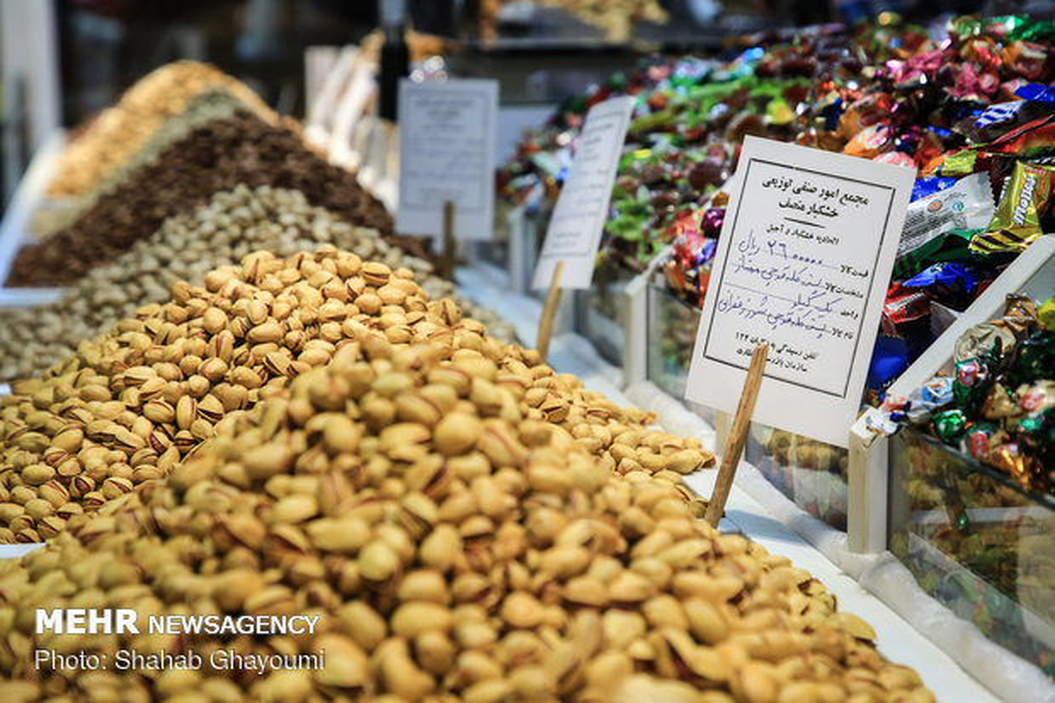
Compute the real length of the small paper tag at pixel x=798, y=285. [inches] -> 6 in
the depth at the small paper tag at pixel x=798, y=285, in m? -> 0.93 m
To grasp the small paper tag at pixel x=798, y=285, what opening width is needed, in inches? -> 4 in
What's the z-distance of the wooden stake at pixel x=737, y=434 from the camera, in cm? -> 95 cm
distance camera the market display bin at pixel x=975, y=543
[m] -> 0.85 m
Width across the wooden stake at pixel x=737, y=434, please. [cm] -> 1 cm
